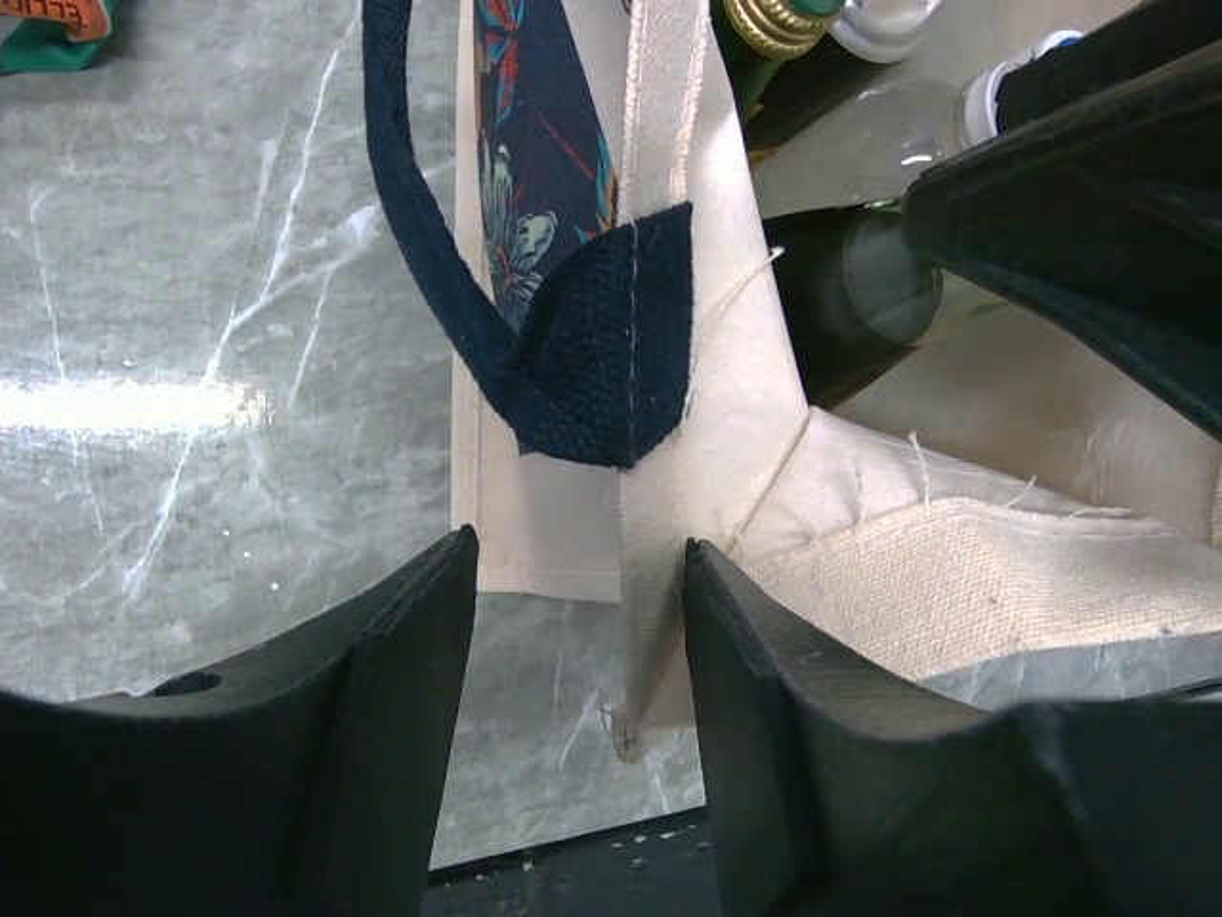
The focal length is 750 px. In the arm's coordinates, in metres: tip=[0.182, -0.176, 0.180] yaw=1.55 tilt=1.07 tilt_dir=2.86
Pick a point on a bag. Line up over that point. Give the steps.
Bag: pixel (650, 633)
Spot straight below the gripper: (578, 552)
Offset right in the image ≈ 0.009 m
Offset up in the image ≈ -0.015 m
Image right, in the arm's axes = (cos(yaw), sin(yaw)) = (cos(1.55), sin(1.55)) = (0.021, 1.000)
Image up, in the arm's axes = (-sin(yaw), cos(yaw)) = (-1.000, 0.021)
Move = offset right × image right + offset up × image up = 0.009 × (0.021, 1.000) + (-0.015) × (-1.000, 0.021) = (0.015, 0.009) m
Goal = tip + move = (0.182, -0.176) + (0.015, 0.009) = (0.197, -0.167) m
Length of the move = √(0.015² + 0.009²) = 0.017 m
Lined up before moving (within 0.02 m)? 0.017 < 0.02, so yes
